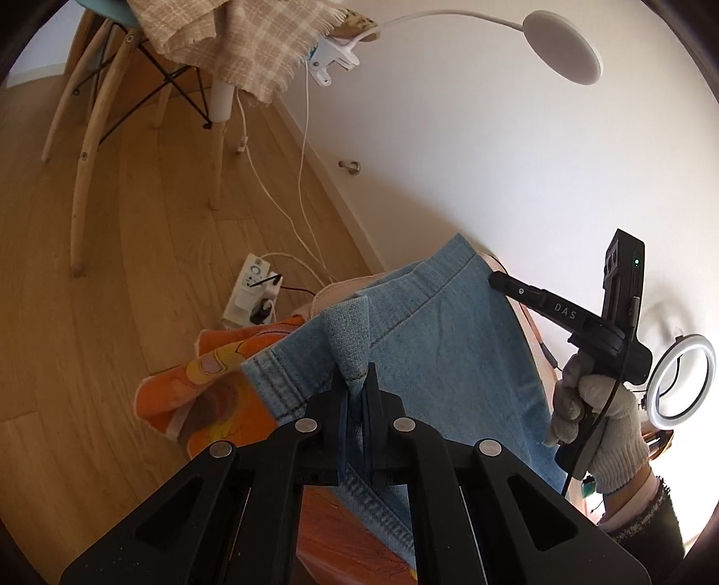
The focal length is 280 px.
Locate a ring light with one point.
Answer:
(678,383)

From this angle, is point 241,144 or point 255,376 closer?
point 255,376

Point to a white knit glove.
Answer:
(621,441)

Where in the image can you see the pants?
(440, 341)

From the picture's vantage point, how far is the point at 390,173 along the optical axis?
71.0cm

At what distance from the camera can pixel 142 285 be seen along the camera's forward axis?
1.201 ft

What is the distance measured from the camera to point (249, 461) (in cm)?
6.3

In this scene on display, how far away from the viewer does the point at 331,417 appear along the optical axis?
0.274ft

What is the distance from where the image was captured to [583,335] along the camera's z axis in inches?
6.76

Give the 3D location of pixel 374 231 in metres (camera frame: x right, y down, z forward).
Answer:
(0.058, -0.194, 0.786)

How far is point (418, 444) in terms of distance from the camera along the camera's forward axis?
0.067 m

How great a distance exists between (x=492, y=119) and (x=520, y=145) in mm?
94

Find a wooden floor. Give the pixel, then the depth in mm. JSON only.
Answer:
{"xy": [135, 270], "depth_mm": 365}

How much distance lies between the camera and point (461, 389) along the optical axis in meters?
0.175

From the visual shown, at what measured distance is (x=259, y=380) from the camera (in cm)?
10.4

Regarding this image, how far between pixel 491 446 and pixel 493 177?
65.1 centimetres

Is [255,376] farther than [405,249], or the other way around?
[405,249]

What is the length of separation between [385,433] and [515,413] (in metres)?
0.197

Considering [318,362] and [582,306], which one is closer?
[318,362]

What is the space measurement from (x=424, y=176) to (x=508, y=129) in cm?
25.9

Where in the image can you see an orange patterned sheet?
(216,383)

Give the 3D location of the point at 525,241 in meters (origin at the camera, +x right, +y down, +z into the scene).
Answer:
(0.390, -0.132, 0.540)

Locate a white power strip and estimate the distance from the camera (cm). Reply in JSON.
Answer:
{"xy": [251, 292], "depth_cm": 46.4}
